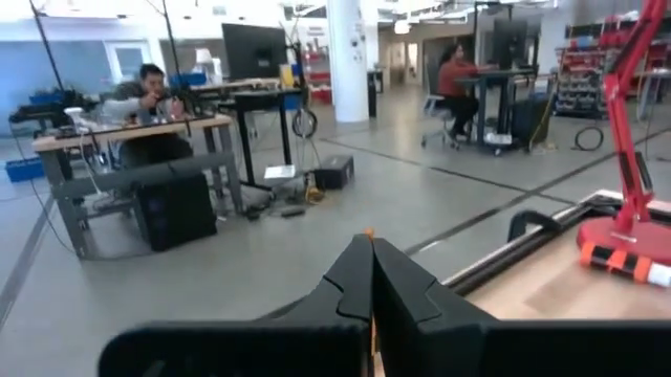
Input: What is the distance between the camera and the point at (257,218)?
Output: 2.79 metres from the camera.
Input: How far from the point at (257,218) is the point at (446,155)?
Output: ~2.41 metres
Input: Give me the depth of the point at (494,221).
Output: 2.45 metres.
